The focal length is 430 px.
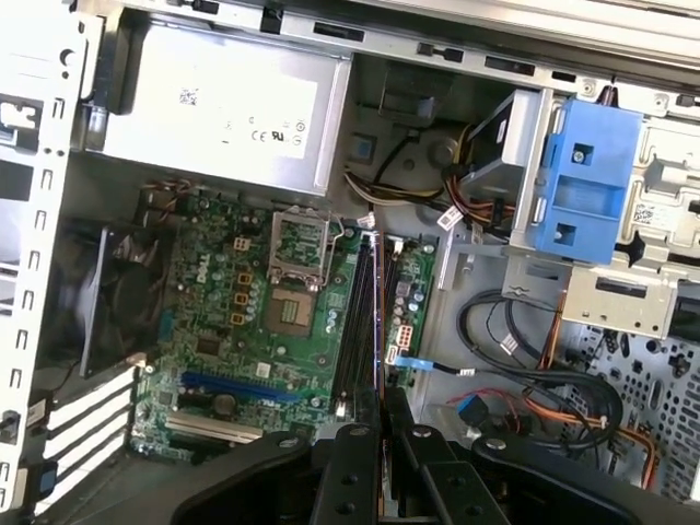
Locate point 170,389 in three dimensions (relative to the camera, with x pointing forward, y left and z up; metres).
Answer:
(0.394, 0.165, -0.113)

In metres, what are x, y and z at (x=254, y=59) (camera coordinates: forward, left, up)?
(0.236, 0.053, 0.114)

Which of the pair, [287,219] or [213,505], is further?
[287,219]

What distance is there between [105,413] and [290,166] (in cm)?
26.8

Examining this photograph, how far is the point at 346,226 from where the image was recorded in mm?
381

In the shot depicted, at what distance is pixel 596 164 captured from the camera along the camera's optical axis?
8.86 inches

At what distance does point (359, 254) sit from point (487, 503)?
303 mm

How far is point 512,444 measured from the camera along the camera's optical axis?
10.5cm

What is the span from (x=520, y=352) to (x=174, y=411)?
31.9cm

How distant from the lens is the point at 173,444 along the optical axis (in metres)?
0.40

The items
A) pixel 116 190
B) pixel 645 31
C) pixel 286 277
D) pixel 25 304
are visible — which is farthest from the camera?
pixel 286 277

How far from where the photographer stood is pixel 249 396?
393 millimetres

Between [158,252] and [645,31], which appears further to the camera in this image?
[158,252]

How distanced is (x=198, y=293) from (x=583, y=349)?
35.2 cm

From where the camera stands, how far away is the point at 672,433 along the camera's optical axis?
0.888 ft

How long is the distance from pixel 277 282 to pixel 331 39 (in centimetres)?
21.3

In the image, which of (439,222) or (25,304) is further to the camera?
(439,222)

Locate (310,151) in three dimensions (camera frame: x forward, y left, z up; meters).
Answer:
(0.240, 0.023, 0.064)

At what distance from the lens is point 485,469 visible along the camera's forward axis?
0.10 metres

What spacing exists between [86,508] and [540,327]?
396 mm

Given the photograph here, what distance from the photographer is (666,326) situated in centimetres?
23.8

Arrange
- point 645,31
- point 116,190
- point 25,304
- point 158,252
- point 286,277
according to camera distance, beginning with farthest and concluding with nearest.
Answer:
1. point 286,277
2. point 158,252
3. point 116,190
4. point 25,304
5. point 645,31

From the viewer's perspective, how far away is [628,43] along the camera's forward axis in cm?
20.9
